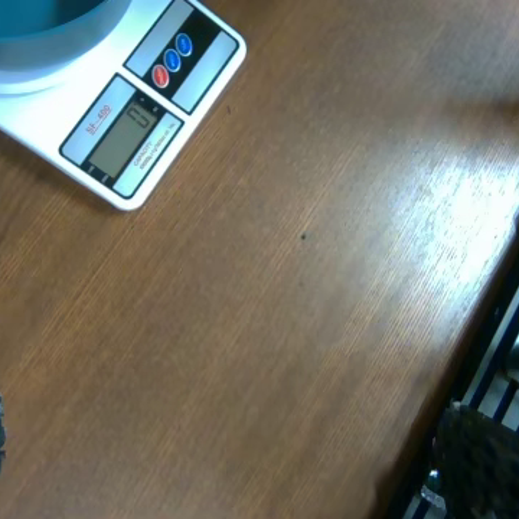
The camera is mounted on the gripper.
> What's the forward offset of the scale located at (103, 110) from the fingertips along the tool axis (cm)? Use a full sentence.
The fingertips would draw level with the scale after a forward move of 25.0 cm.
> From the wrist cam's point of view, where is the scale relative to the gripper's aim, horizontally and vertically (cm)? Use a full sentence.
The in-plane displacement between the gripper axis and the scale amounts to 8.2 cm left and 2.5 cm up.
